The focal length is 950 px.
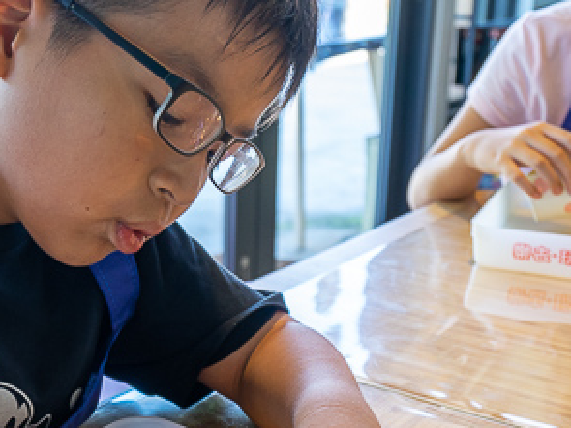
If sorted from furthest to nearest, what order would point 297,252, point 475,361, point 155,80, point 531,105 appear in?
1. point 297,252
2. point 531,105
3. point 475,361
4. point 155,80

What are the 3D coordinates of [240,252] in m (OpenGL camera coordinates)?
(-0.13, -0.11, -2.68)

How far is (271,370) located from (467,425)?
18 centimetres

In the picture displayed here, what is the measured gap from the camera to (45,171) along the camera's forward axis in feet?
2.13

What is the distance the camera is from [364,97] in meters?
4.77

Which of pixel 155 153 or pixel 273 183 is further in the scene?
pixel 273 183

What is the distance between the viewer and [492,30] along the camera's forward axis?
3470 millimetres

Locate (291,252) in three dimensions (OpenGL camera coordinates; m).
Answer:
(0.01, -0.14, -3.41)

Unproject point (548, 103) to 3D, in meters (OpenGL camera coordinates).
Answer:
(0.44, 0.18, -1.76)

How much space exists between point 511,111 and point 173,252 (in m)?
1.07

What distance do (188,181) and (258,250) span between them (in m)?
2.09

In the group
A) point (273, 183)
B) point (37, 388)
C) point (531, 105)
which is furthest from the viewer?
point (273, 183)

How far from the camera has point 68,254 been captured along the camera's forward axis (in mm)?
695

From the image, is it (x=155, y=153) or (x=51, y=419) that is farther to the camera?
(x=51, y=419)

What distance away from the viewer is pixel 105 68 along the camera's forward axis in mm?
626

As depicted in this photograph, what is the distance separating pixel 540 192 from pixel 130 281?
0.73 m

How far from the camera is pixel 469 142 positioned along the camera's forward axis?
1549 mm

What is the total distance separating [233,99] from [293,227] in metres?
2.88

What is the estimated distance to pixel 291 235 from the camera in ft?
11.5

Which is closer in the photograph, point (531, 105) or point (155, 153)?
point (155, 153)

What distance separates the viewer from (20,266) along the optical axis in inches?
30.1

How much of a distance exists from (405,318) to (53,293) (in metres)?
0.46

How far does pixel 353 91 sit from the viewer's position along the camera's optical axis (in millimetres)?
4951
